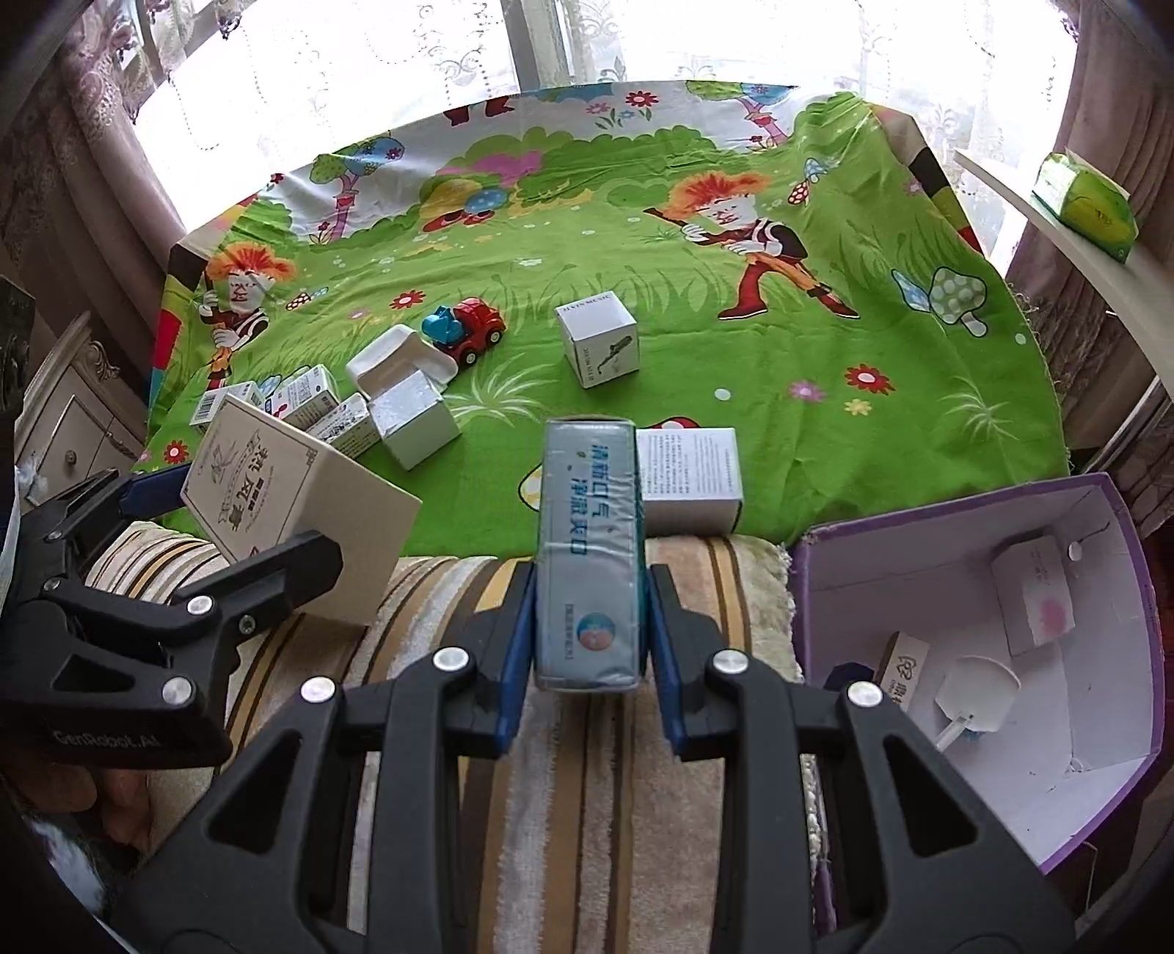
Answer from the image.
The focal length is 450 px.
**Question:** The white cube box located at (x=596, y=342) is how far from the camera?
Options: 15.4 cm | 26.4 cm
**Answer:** 26.4 cm

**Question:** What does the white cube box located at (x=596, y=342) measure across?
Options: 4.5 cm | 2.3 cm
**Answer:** 4.5 cm

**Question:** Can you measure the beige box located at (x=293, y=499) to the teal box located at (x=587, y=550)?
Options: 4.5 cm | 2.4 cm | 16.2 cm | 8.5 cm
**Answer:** 8.5 cm

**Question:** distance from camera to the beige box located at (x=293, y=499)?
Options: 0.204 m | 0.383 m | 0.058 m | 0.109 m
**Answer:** 0.109 m

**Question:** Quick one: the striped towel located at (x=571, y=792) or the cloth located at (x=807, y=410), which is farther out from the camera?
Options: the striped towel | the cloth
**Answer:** the cloth

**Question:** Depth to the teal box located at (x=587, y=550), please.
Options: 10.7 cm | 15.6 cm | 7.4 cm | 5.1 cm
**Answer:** 10.7 cm

